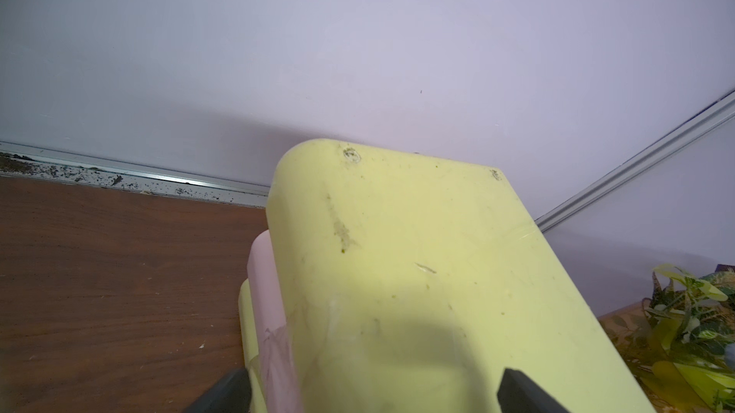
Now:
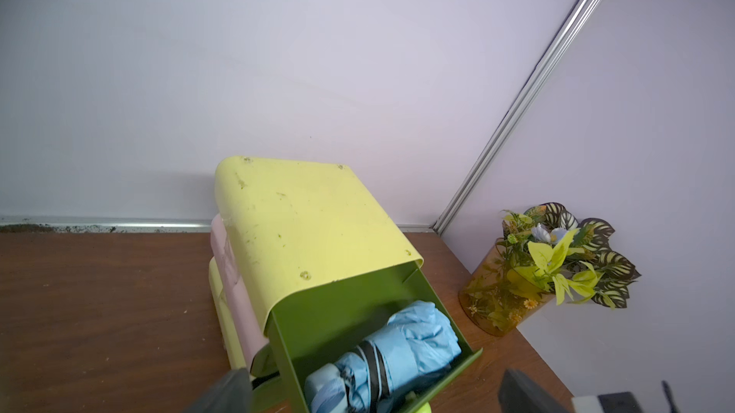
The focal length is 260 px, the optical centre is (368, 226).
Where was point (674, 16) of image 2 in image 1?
out of view
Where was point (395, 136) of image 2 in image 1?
[539, 112]
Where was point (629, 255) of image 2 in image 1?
out of view
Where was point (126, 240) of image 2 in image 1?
[131, 206]
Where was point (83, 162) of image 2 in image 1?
[62, 71]
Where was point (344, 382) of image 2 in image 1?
out of view
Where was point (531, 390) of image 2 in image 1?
on the gripper
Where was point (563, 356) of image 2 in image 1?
out of view
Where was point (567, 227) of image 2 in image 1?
out of view
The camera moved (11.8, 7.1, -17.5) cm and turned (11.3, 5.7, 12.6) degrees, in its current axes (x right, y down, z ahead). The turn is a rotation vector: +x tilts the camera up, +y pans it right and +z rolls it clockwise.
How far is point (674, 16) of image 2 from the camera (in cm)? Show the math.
Same point in image 1: out of view, so can't triangulate
Depth ~ 48.1 cm
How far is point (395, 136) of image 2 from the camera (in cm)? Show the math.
Same point in image 1: (539, 112)
Lens distortion: small
Corrected for the turn = (539, 112) rotated by (-11.3, -5.7, -12.6) degrees = (474, 146)
Shift in x = 474 - 395 = 79 px
Pixels from centre = 474 - 368 = 106 px
Depth = (focal length * move right - pixels from centre * move ahead) / shift = (260 * 11.8 - 106 * (-17.5)) / 79 = (3068 - (-1855)) / 79 = 4923 / 79 = 62.3 cm
